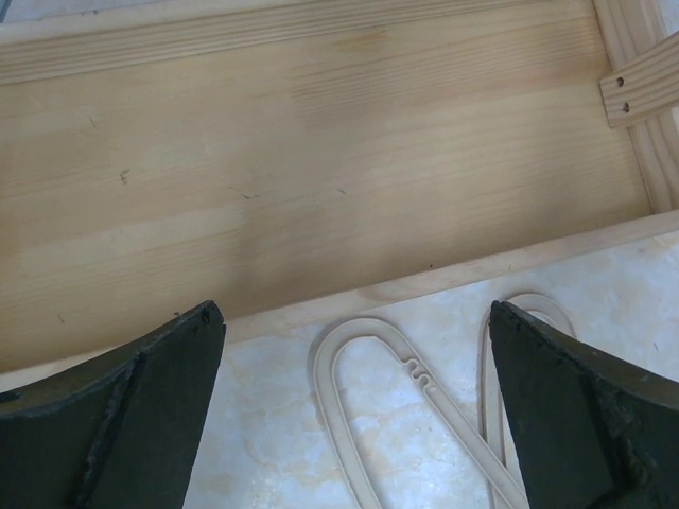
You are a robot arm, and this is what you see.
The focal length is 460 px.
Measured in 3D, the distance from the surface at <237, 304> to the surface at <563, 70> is 13 inches.
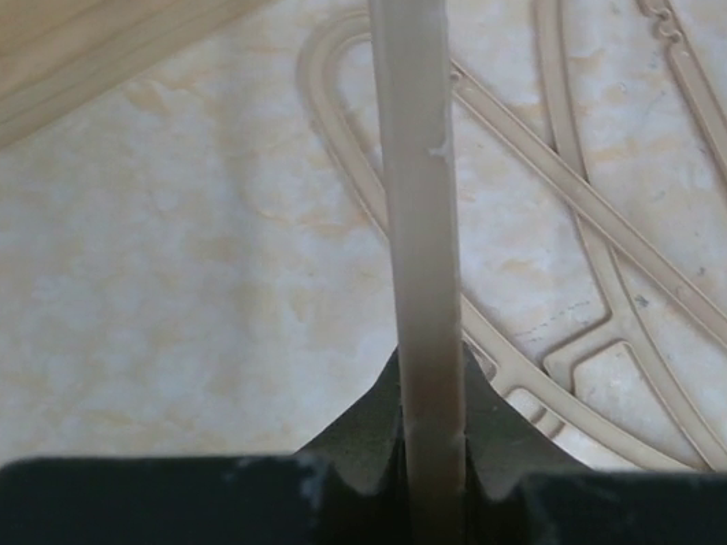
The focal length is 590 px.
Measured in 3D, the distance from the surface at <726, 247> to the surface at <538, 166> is 5 inches.
